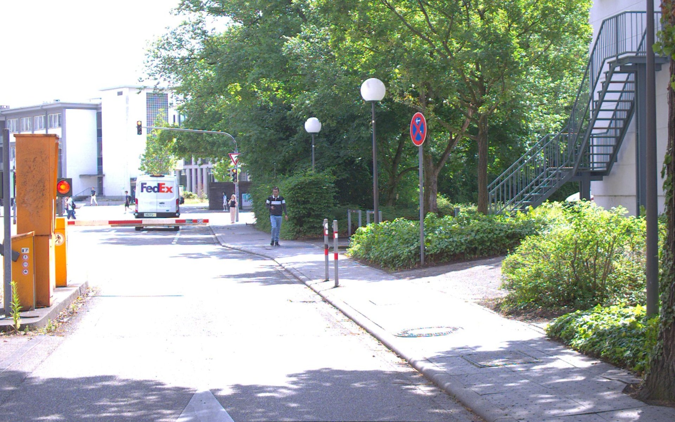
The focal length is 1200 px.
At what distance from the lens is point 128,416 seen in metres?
8.05

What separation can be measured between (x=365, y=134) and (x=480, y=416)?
104 ft

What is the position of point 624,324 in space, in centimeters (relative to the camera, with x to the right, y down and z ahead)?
(260, 105, 1084)

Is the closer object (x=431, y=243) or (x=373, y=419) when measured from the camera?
(x=373, y=419)

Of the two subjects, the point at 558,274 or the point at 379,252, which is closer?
the point at 558,274

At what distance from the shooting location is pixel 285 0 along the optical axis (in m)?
44.3

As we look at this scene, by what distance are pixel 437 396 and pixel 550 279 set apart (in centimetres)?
470

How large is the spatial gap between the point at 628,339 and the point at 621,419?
2645 mm

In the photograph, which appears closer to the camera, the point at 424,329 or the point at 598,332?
the point at 598,332

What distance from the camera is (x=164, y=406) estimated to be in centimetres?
839

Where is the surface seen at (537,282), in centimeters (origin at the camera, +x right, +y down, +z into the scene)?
(228, 84, 1355)

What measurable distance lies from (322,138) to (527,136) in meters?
8.50

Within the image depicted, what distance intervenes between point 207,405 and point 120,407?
0.60 metres

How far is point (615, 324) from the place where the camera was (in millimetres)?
10841

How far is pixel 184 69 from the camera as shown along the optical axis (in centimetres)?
6015

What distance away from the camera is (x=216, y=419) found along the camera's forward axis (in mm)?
7882

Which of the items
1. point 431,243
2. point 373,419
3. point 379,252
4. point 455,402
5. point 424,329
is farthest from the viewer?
point 379,252

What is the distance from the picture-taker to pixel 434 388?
9.36 m

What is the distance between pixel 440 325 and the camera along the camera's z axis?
42.7 feet

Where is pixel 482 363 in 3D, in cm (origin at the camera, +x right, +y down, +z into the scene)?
(125, 133, 1029)

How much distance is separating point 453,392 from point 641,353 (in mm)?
1583

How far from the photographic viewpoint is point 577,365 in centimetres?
986

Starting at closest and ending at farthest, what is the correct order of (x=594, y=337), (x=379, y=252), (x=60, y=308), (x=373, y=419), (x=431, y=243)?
(x=373, y=419) < (x=594, y=337) < (x=60, y=308) < (x=431, y=243) < (x=379, y=252)
